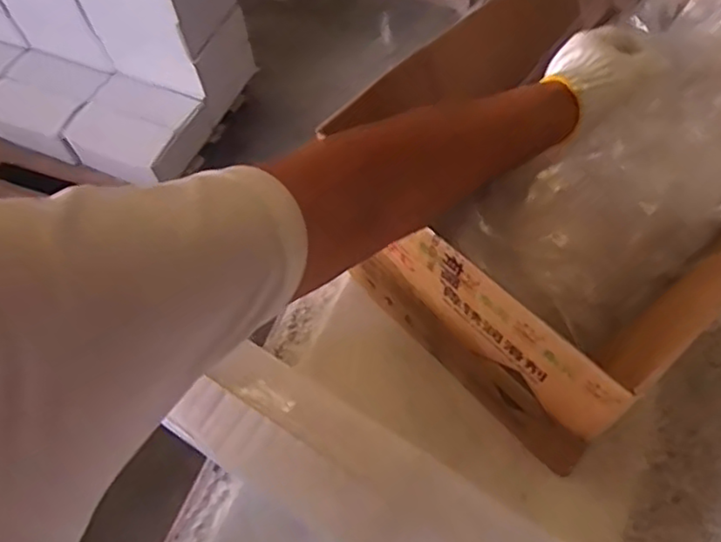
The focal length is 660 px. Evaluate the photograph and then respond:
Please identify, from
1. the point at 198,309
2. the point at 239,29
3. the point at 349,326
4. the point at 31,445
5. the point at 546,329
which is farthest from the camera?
the point at 239,29

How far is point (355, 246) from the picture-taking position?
364 millimetres

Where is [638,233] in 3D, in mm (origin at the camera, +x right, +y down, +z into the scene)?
(238, -32, 556)

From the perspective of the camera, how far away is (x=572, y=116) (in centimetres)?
45.3

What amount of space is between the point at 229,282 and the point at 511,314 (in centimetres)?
21.8

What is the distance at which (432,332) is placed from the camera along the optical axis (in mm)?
575

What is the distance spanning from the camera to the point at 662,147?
0.565 m

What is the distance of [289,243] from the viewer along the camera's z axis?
0.296 m

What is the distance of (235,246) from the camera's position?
0.915 ft

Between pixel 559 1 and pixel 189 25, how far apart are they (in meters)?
1.144

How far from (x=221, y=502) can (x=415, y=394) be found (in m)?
0.190

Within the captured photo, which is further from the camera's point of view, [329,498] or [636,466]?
[636,466]

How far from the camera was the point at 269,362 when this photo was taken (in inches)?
18.19

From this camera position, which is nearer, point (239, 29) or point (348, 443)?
point (348, 443)

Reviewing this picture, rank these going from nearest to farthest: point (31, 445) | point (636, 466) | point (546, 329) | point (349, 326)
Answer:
point (31, 445) < point (546, 329) < point (636, 466) < point (349, 326)

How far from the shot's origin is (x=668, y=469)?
1.887ft

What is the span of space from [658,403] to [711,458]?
0.059 m

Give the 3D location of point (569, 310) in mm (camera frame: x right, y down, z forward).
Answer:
(177, 32, 558)

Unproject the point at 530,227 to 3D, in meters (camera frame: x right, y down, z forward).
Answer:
(0.152, -0.039, 0.584)

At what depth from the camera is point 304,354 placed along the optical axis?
65.1 centimetres

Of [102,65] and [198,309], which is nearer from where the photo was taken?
[198,309]

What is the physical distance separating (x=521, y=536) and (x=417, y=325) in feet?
0.720

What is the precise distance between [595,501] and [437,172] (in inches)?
13.62
